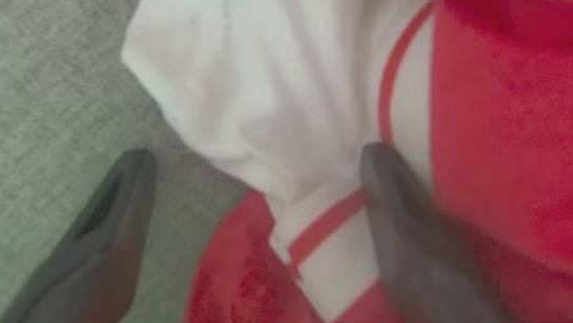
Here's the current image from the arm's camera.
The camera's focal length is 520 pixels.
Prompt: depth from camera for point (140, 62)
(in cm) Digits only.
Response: 9.8

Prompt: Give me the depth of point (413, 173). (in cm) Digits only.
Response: 9.4

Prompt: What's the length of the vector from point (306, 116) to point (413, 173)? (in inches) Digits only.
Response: 0.9

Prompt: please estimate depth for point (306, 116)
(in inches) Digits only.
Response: 4.0

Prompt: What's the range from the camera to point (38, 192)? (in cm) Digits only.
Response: 10.1

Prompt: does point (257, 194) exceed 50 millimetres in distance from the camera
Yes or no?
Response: Yes.

